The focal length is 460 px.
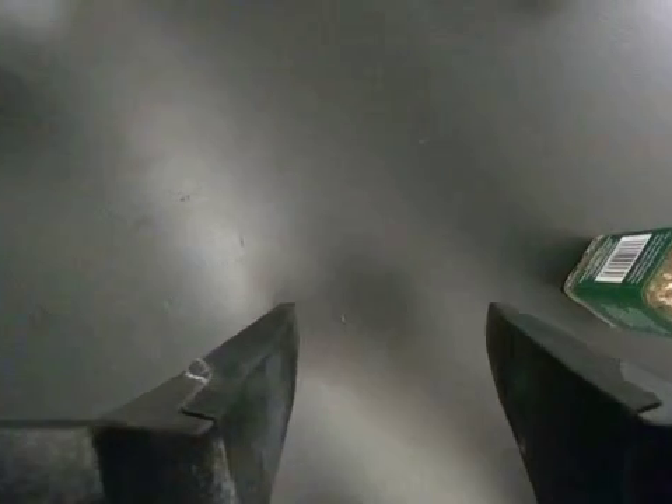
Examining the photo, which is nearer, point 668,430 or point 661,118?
point 668,430

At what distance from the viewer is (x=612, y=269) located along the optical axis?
0.226 meters

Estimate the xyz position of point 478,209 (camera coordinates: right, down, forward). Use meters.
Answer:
(0.086, -0.026, 0.271)

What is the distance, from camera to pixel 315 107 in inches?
10.80

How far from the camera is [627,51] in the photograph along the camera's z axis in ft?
0.897

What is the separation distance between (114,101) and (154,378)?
16.5 centimetres

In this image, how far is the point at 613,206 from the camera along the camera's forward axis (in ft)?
0.882

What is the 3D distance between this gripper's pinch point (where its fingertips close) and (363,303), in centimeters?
16.1

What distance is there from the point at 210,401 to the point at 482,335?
0.231m

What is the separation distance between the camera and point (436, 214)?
27.1cm

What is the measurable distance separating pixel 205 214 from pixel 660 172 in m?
0.278

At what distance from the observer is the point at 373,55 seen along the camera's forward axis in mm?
275

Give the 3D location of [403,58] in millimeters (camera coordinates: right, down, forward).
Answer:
(42, -118, 275)

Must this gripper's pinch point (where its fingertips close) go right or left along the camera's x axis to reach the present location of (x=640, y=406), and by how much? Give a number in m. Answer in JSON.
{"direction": "right", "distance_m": 0.024}

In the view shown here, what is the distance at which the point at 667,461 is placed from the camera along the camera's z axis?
0.052 m

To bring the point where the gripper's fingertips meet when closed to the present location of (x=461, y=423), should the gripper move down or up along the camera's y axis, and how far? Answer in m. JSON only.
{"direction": "down", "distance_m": 0.083}

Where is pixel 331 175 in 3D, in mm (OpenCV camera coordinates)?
(-2, -45, 273)

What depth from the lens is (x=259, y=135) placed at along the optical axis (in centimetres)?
27.4

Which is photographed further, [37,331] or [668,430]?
[37,331]

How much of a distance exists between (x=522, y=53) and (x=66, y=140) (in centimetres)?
28.0

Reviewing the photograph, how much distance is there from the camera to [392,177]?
0.893ft

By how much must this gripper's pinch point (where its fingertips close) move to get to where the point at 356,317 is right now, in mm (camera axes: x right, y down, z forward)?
(-4, 20, 161)

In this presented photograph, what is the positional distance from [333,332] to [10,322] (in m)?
0.186
